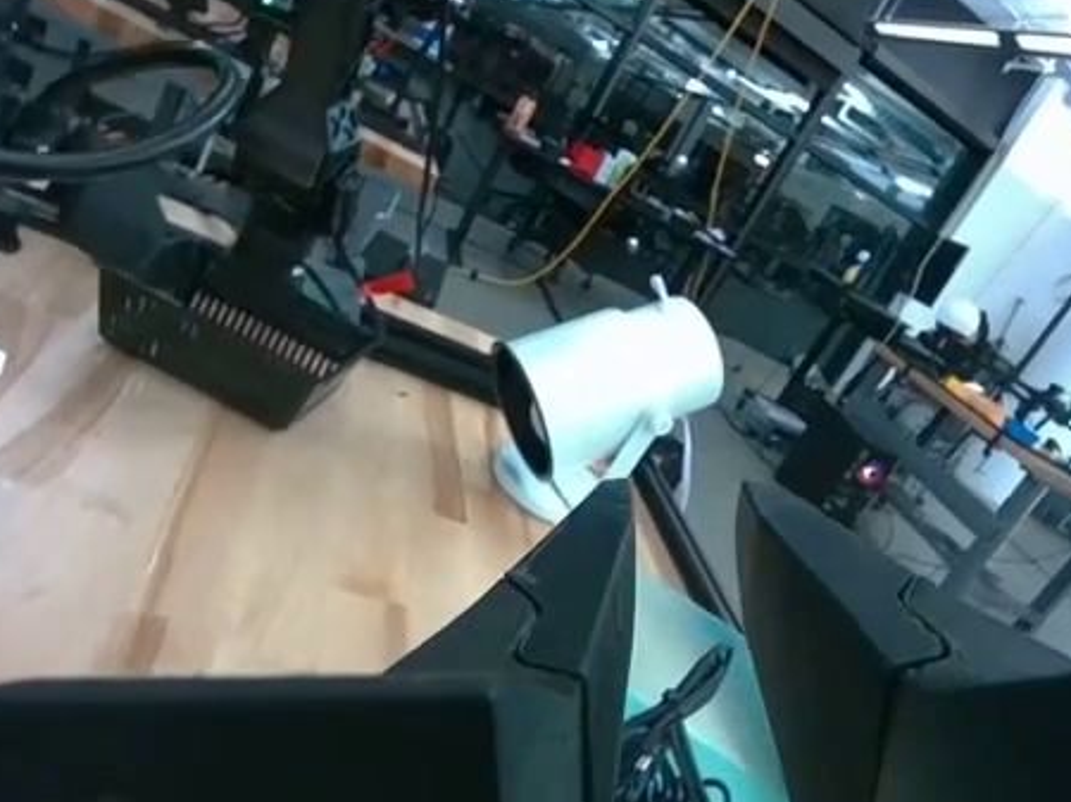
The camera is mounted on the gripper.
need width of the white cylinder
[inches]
4.5
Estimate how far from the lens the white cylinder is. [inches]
21.5
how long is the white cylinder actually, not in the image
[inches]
7.7
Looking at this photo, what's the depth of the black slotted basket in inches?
18.7
